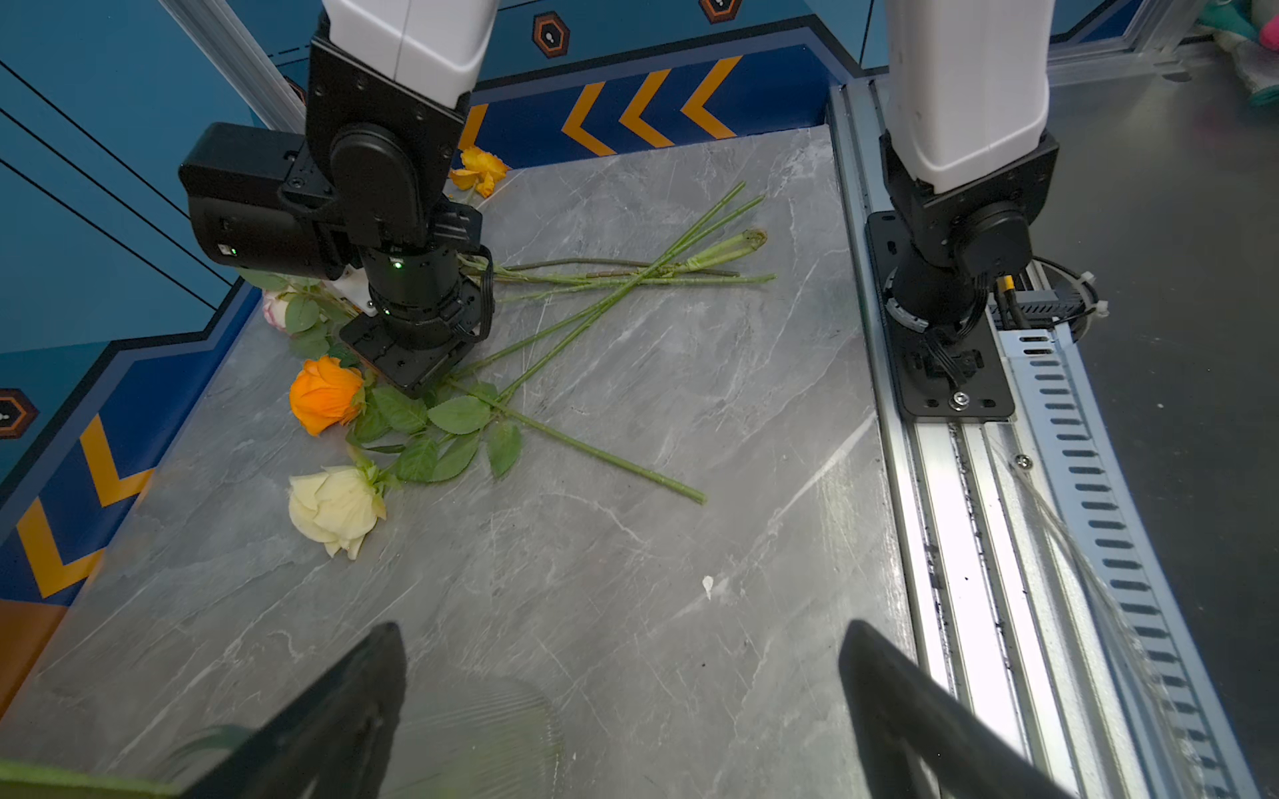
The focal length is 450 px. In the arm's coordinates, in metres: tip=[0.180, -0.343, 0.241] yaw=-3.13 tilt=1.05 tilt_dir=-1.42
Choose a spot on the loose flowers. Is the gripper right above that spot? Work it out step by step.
Loose flowers: pixel (623, 277)
Spot straight below the gripper: (704, 681)
Error right in the picture ≈ -0.044 m
Error up in the picture ≈ 0.328 m
Picture right, in the arm's axes = (cos(yaw), sin(yaw)) = (cos(-3.13), sin(-3.13)) = (-1.000, -0.012)
Picture up, in the arm's axes = (-sin(yaw), cos(yaw)) = (0.012, -1.000)
Move = error right * picture right + error up * picture up = -0.044 * (-1.000, -0.012) + 0.328 * (0.012, -1.000) = (0.048, -0.327) m
New position = tip + move = (0.180, -0.343) + (0.048, -0.327) = (0.228, -0.670) m
Length of the move = sqrt(0.048^2 + (-0.327)^2) = 0.331 m
Lined up (within 0.02 m)? 0.331 >= 0.02, so no
